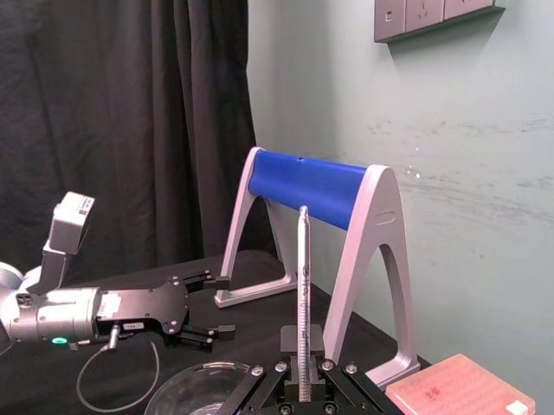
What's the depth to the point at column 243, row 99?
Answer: Roughly 1.05 metres
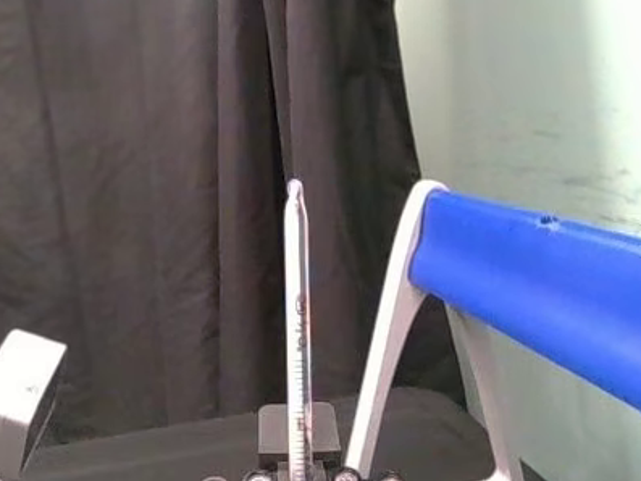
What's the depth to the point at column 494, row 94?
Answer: Roughly 1.04 metres
